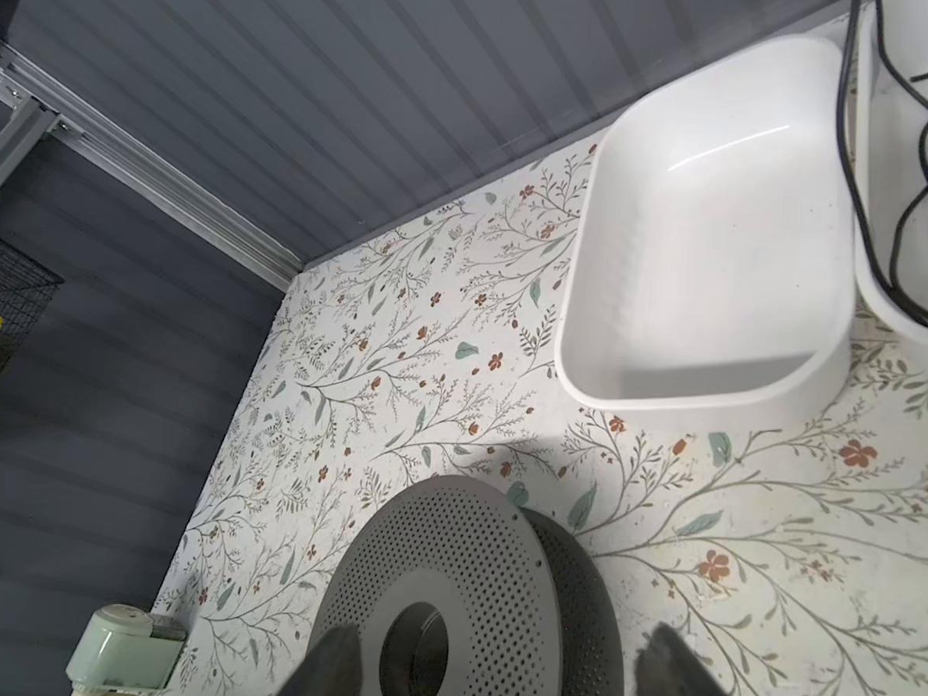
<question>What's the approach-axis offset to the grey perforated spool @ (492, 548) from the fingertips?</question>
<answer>0.158 m forward.</answer>
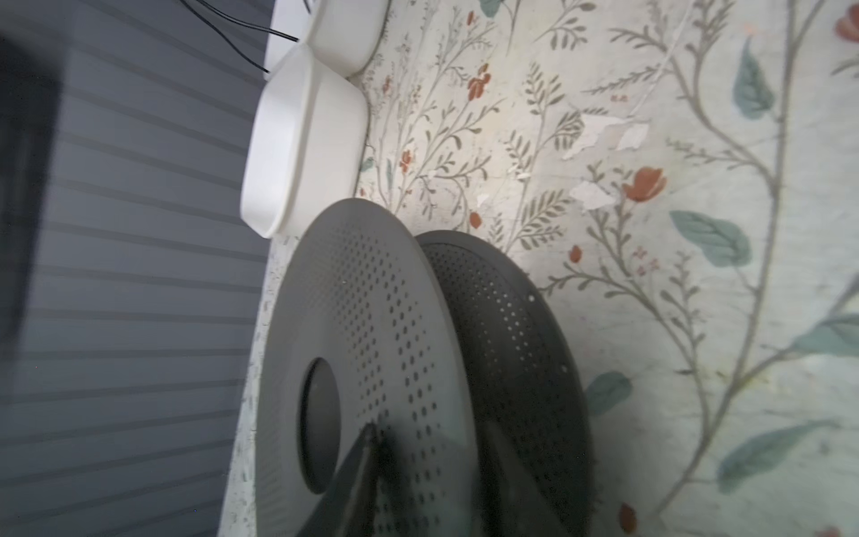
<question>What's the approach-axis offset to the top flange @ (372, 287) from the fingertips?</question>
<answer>0.039 m forward.</answer>
